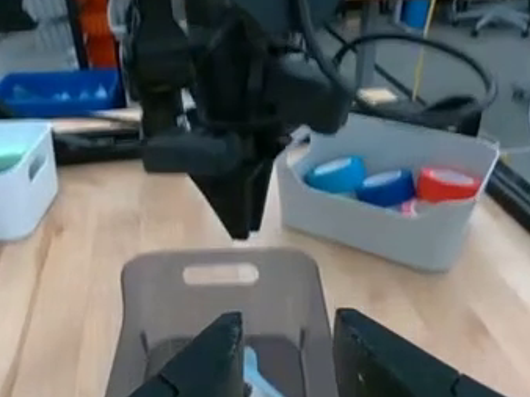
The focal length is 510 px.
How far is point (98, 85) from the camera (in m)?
2.35
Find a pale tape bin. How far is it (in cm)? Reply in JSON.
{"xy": [384, 226], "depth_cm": 46.3}
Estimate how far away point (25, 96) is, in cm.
240.0
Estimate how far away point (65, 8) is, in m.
2.42
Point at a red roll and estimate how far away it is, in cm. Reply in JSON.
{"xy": [449, 184], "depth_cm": 49.2}
